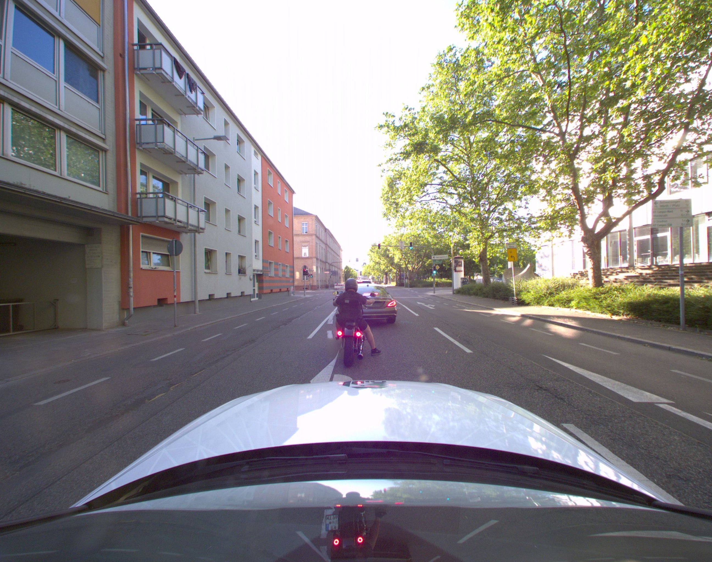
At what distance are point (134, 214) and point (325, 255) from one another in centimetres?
5077

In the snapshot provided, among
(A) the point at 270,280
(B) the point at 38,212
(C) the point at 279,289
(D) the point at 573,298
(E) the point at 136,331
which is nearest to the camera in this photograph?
(B) the point at 38,212

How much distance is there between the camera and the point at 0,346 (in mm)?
6560

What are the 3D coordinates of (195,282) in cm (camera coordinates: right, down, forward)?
(-813, 17, 1313)

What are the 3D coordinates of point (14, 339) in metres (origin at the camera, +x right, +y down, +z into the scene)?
(-9.49, 1.63, 7.30)

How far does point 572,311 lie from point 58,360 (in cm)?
1599

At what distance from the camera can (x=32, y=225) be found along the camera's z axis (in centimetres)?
747

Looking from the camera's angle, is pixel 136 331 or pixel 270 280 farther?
pixel 270 280

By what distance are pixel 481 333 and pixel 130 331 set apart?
1117cm

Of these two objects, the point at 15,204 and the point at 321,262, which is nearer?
the point at 15,204

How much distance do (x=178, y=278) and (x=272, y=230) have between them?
44.0ft

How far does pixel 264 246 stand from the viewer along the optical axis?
894 inches

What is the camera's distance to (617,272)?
1779 centimetres

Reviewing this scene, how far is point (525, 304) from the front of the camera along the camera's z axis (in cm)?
1440

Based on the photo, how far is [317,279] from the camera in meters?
51.0

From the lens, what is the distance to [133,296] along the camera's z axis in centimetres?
973

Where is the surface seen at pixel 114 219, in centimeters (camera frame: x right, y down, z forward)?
(-775, -187, 838)

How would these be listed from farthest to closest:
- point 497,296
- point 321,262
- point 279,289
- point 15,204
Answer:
point 321,262, point 279,289, point 497,296, point 15,204

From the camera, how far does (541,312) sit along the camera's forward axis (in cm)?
1128

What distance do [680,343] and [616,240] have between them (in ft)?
91.4

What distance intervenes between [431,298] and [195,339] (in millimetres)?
18938

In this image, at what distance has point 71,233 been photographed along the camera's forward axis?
841cm

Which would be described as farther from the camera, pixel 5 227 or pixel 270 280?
pixel 270 280
